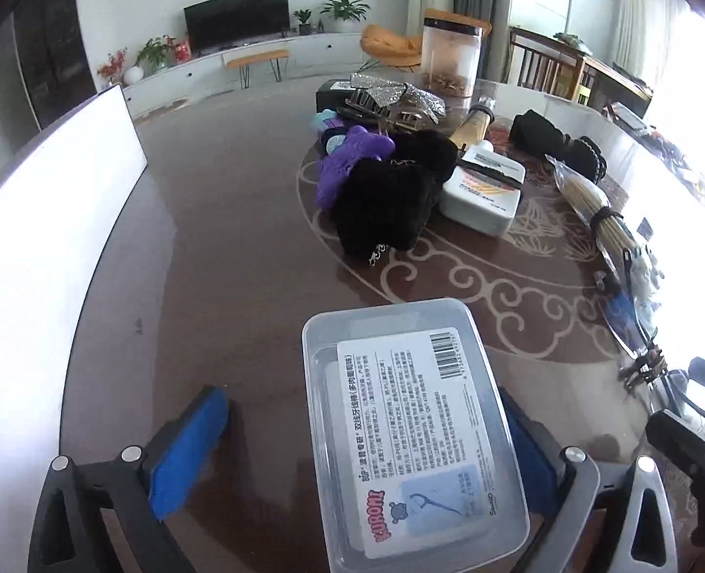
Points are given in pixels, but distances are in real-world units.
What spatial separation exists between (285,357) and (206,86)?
2803 mm

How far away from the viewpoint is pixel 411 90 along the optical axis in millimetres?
203

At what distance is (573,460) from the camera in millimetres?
58

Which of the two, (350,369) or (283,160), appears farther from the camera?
(283,160)

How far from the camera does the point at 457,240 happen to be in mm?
165

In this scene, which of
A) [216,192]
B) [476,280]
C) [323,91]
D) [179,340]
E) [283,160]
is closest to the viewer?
[179,340]

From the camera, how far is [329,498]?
0.064 m

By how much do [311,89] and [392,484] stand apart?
0.444 m

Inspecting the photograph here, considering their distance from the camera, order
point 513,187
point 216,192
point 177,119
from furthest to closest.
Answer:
point 177,119 → point 216,192 → point 513,187

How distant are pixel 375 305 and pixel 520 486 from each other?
98mm

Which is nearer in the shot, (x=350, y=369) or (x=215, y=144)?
(x=350, y=369)

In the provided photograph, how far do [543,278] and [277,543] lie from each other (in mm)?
184

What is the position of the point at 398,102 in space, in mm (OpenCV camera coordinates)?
(37, -147, 206)

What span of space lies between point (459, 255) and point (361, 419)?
11.2cm

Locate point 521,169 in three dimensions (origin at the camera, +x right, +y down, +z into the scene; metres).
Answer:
(0.128, -0.091, 0.191)

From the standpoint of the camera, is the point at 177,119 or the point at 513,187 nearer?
the point at 513,187

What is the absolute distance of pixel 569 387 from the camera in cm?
11.0

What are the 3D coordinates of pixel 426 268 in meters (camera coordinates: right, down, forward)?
(0.038, -0.009, 0.152)

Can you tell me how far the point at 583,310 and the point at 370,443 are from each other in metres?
0.146

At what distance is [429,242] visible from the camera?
0.164 metres

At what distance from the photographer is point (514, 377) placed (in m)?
0.115

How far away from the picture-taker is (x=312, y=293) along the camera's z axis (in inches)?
5.64

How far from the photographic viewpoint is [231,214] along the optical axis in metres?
0.182
